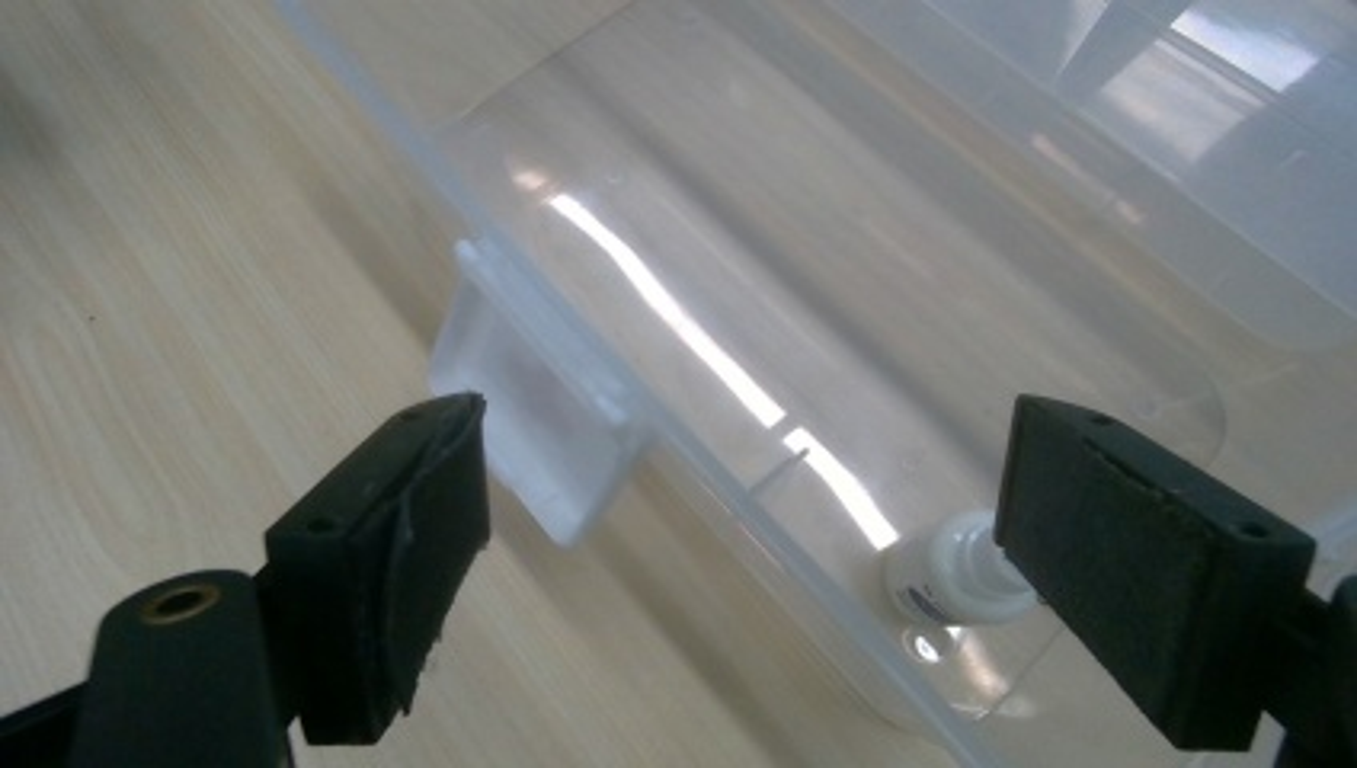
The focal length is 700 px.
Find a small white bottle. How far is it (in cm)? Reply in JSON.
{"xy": [955, 584], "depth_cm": 18.0}
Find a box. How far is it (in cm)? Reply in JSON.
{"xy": [849, 216], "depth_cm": 28.3}
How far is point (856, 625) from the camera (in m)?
0.230
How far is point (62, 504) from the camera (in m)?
0.247
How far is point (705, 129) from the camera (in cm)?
29.8
